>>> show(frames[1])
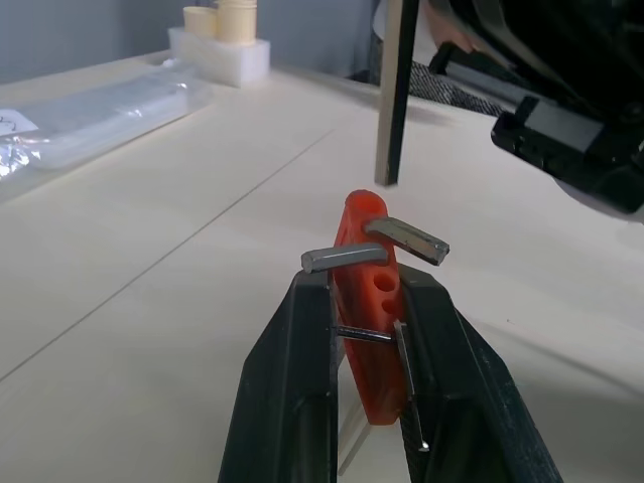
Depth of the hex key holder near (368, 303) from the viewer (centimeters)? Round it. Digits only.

8

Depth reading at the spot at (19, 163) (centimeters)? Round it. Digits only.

31

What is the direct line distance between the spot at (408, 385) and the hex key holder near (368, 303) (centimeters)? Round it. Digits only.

2

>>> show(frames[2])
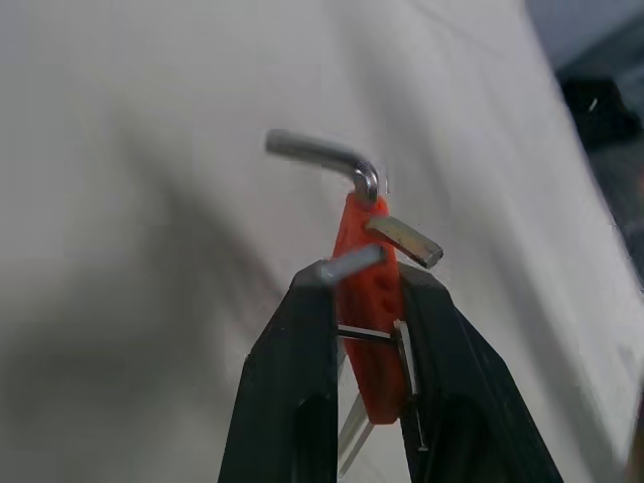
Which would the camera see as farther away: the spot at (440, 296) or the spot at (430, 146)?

spot at (430, 146)

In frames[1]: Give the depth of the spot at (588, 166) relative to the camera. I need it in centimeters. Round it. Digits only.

9

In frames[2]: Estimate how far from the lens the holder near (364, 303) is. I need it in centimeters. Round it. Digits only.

8

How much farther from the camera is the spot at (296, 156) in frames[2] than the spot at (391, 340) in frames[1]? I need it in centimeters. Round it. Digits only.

4

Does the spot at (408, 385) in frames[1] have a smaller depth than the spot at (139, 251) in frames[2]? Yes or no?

yes

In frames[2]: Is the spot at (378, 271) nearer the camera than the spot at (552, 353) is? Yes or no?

yes

